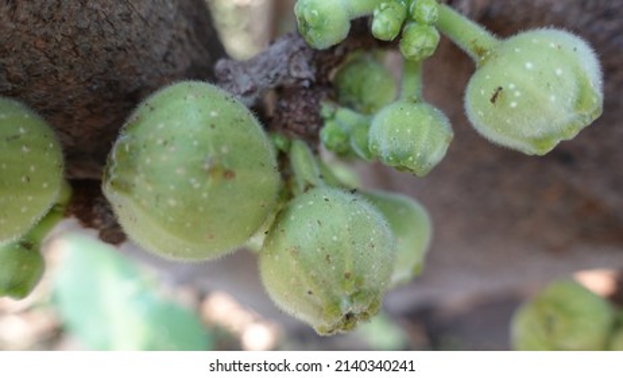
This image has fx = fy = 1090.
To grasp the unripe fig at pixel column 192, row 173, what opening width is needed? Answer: approximately 2.7 cm
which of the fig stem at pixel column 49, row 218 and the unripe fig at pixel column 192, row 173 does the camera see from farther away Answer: the fig stem
